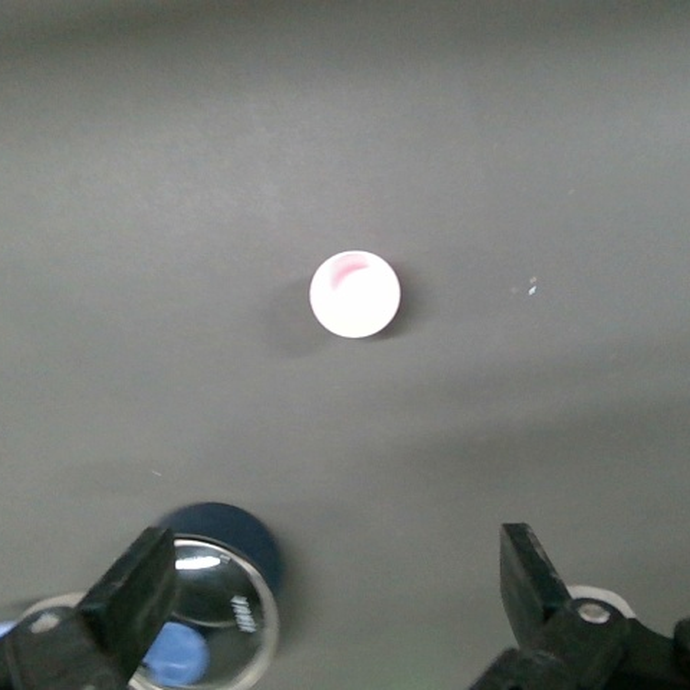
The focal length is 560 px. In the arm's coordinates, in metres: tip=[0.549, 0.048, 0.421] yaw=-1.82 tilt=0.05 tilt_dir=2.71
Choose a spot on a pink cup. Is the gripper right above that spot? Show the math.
Pink cup: pixel (354, 295)
Going straight down, the gripper lands at: (370, 353)
Offset right in the image ≈ -0.013 m
Offset up in the image ≈ 0.063 m
Image right, in the arm's axes = (cos(yaw), sin(yaw)) = (cos(-1.82), sin(-1.82)) = (-0.247, -0.969)
Image up, in the arm's axes = (-sin(yaw), cos(yaw)) = (0.969, -0.247)
Move = offset right × image right + offset up × image up = -0.013 × (-0.247, -0.969) + 0.063 × (0.969, -0.247) = (0.064, -0.003) m
New position = tip + move = (0.549, 0.048) + (0.064, -0.003) = (0.613, 0.045) m
Length of the move = √(0.064² + (-0.003)²) = 0.064 m
Lined up (within 0.02 m)? 0.064 ≥ 0.02, so no
